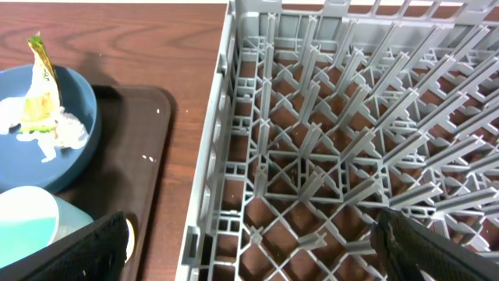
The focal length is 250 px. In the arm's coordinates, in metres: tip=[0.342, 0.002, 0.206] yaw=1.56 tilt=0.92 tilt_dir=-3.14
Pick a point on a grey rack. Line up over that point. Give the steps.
Grey rack: at (351, 128)
Spot straight below the gripper: (251, 260)
Error right in the picture ≈ 0.138 m
Error up in the picture ≈ 0.165 m
Picture right, in the arm's axes = (cos(yaw), sin(yaw)) = (cos(1.56), sin(1.56)) = (0.011, 1.000)
Picture up, in the arm's axes = (-sin(yaw), cos(yaw)) = (-1.000, 0.011)
Move = error right × picture right + error up × picture up = 0.138 × (0.011, 1.000) + 0.165 × (-1.000, 0.011) = (-0.163, 0.140) m
Target = tip + move = (0.342, 0.002) + (-0.163, 0.140) = (0.179, 0.142) m
Length of the move = √((-0.163)² + 0.140²) = 0.215 m
Already lined up (within 0.02 m)? 0.215 ≥ 0.02, so no
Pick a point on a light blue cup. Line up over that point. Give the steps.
Light blue cup: at (40, 218)
Spot straight below the gripper: (251, 260)
Error right in the picture ≈ -0.223 m
Error up in the picture ≈ 0.037 m
Picture right, in the arm's axes = (cos(yaw), sin(yaw)) = (cos(1.56), sin(1.56)) = (0.011, 1.000)
Picture up, in the arm's axes = (-sin(yaw), cos(yaw)) = (-1.000, 0.011)
Move = error right × picture right + error up × picture up = -0.223 × (0.011, 1.000) + 0.037 × (-1.000, 0.011) = (-0.039, -0.223) m
Target = tip + move = (0.342, 0.002) + (-0.039, -0.223) = (0.303, -0.221) m
Length of the move = √((-0.039)² + (-0.223)²) = 0.226 m
Already lined up (within 0.02 m)? 0.226 ≥ 0.02, so no
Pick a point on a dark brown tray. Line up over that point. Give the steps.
Dark brown tray: at (113, 187)
Spot straight below the gripper: (251, 260)
Error right in the picture ≈ -0.175 m
Error up in the picture ≈ 0.083 m
Picture right, in the arm's axes = (cos(yaw), sin(yaw)) = (cos(1.56), sin(1.56)) = (0.011, 1.000)
Picture up, in the arm's axes = (-sin(yaw), cos(yaw)) = (-1.000, 0.011)
Move = error right × picture right + error up × picture up = -0.175 × (0.011, 1.000) + 0.083 × (-1.000, 0.011) = (-0.085, -0.174) m
Target = tip + move = (0.342, 0.002) + (-0.085, -0.174) = (0.257, -0.172) m
Length of the move = √((-0.085)² + (-0.174)²) = 0.194 m
Already lined up (within 0.02 m)? 0.194 ≥ 0.02, so no
